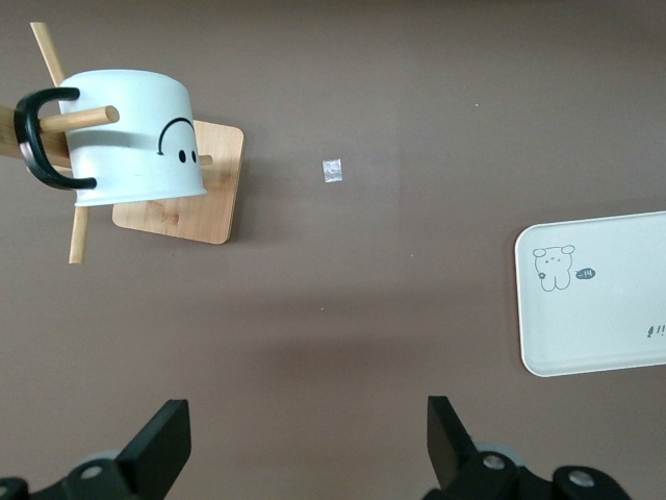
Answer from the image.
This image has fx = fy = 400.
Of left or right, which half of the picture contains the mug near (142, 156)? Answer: left
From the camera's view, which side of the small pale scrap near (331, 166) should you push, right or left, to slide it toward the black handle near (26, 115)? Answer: right
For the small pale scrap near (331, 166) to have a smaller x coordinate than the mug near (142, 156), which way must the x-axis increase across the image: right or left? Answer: left
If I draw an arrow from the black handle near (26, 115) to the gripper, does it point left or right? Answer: right
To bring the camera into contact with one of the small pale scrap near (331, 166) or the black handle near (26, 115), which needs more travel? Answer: the small pale scrap
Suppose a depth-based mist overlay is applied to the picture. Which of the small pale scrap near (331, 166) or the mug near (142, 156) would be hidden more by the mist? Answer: the small pale scrap
